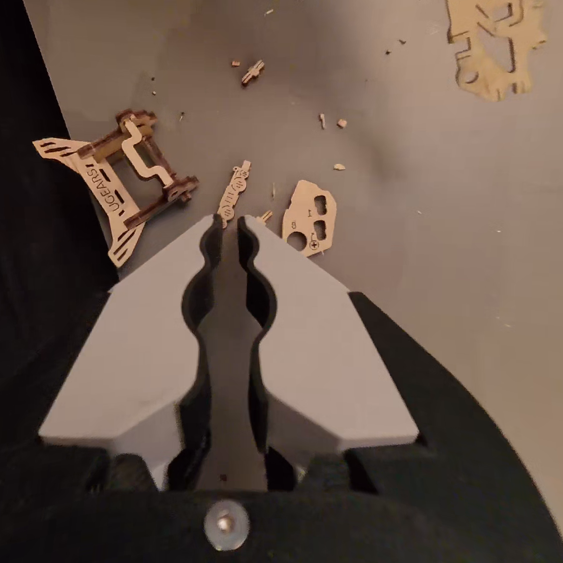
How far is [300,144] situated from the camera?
15.7cm

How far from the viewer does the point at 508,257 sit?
0.164 m

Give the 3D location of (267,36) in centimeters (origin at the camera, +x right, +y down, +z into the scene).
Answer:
(-0.7, -10.2, 15.4)

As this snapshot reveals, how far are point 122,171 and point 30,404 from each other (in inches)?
4.45

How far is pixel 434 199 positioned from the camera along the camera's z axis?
161mm

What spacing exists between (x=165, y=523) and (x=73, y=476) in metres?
0.017

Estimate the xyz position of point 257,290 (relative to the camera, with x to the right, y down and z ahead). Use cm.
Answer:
(-0.7, 0.2, 10.4)

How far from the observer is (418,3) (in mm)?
158

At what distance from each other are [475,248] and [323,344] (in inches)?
4.19

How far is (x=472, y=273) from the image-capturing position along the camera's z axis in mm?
163

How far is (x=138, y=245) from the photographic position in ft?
0.503

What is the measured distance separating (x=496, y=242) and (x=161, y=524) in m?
0.157

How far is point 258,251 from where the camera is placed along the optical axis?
0.112m

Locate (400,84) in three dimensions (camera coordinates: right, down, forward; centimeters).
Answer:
(4.6, -8.0, 15.9)

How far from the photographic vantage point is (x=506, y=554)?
0.188ft

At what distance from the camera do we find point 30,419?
0.062 metres
